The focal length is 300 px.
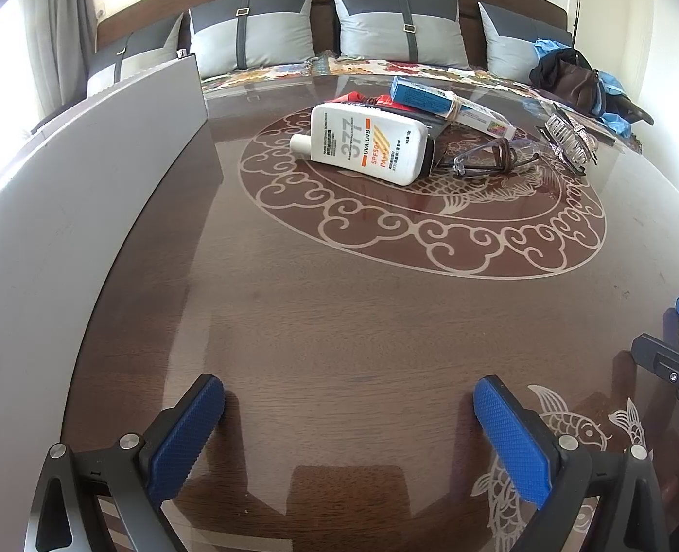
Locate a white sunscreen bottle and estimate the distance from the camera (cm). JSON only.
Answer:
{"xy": [371, 148], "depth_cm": 19.8}

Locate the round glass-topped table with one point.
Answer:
[354,325]

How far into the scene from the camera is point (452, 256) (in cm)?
16.1

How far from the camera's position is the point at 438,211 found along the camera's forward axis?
7.42 inches

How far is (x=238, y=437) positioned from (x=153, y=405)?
0.05m

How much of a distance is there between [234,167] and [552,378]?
10.71 inches

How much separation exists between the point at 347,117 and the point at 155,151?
176 millimetres

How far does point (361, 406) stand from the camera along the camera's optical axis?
0.361 feet

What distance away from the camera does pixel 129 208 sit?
18.6 centimetres

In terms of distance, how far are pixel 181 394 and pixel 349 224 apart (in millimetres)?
132

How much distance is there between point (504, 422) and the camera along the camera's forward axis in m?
0.08

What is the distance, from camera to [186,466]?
0.228 ft

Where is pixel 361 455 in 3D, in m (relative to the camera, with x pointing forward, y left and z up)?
(0.097, -0.008, -0.066)

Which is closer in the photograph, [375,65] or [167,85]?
[167,85]

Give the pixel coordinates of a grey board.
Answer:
[61,227]

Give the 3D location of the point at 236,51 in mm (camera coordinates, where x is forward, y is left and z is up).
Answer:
(906, 417, 912)

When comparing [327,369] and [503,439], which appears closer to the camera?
[503,439]

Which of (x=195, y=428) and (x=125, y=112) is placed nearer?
(x=195, y=428)

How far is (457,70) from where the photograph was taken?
37.63 inches

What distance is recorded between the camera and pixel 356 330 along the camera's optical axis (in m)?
0.13
